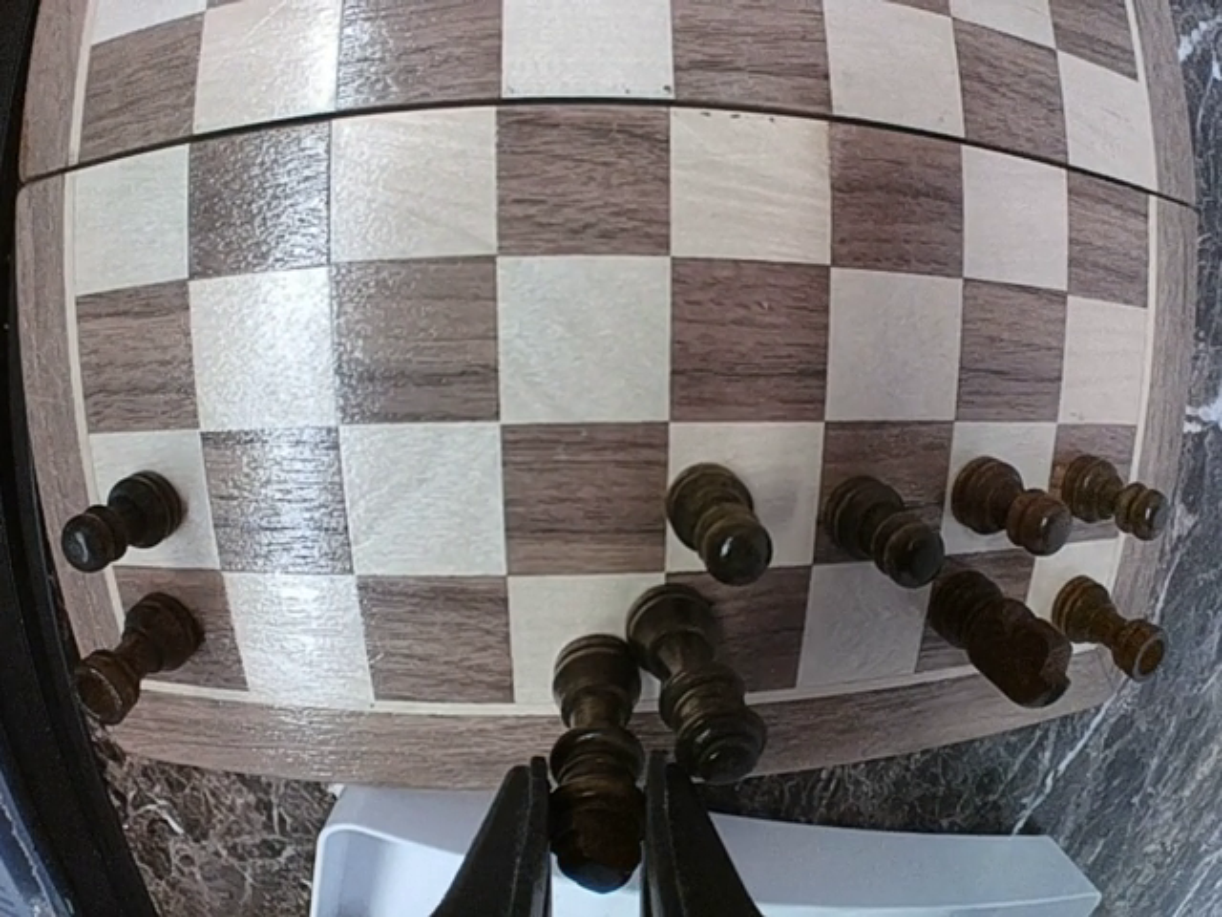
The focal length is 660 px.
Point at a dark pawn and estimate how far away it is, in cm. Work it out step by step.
Position in the image: (673, 625)
Opposite edges: (661, 697), (732, 669)
Span in the image = sqrt((732 - 661)^2 + (697 - 669)^2) = 76 px
Physical span ≈ 1.3 cm
Depth = focal length * physical span / span in the image = 660 * 1.3 / 76 = 11.3 cm
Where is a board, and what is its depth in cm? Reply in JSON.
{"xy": [422, 323], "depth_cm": 11.2}
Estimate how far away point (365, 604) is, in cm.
12.4
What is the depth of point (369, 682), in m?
0.13
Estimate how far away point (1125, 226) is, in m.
0.11
